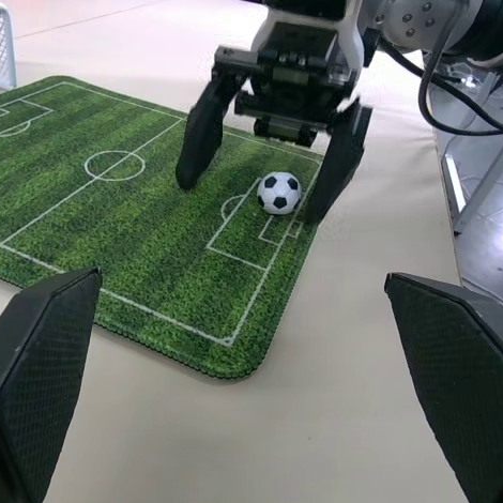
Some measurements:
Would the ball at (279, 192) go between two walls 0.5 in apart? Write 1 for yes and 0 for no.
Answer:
0
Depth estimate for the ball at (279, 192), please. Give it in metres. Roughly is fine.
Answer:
0.23 m
